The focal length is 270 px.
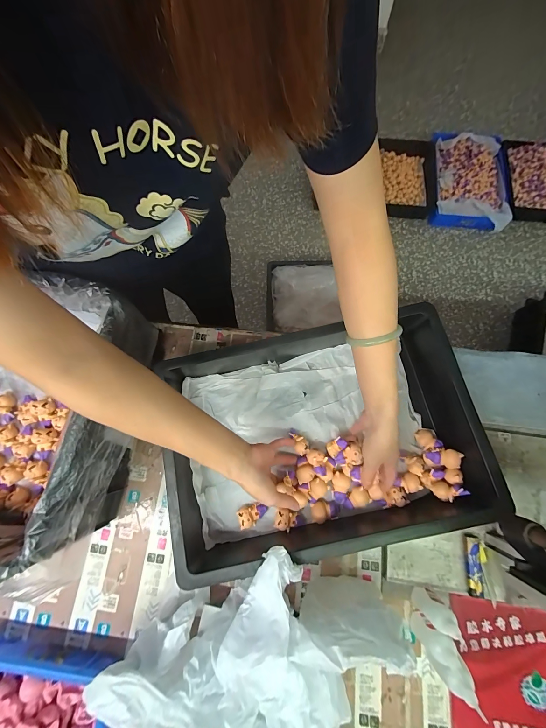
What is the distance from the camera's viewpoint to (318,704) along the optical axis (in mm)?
305

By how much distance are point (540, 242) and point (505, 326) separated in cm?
72.1

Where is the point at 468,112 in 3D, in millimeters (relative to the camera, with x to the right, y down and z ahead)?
(1339, -1719, 1872)

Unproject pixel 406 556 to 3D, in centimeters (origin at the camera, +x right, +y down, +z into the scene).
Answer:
(20.8, 29.9, 42.6)

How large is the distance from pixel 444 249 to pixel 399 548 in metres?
1.597

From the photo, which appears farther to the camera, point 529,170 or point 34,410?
point 529,170

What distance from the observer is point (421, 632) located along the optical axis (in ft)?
1.264

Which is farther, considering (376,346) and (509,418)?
(509,418)

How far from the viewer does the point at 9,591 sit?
301 millimetres

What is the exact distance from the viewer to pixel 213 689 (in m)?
0.331

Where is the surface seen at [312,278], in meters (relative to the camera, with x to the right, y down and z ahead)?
(0.170, -0.362, 1.163)

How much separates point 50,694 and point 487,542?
0.663m

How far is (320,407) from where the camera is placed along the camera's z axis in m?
0.470

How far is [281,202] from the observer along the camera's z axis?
159.6 centimetres

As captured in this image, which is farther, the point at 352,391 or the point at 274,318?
the point at 274,318

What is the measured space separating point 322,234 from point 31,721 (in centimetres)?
178.4

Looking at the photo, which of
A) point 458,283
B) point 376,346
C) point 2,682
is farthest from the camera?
point 458,283

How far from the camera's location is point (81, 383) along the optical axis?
9.30 inches

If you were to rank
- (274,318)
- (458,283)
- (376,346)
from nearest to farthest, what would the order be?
(376,346)
(274,318)
(458,283)

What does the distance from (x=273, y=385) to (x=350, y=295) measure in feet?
0.707

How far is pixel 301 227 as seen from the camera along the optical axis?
1.540m

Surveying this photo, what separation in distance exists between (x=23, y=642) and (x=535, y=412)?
2.978 feet

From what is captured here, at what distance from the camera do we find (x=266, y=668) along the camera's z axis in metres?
0.289
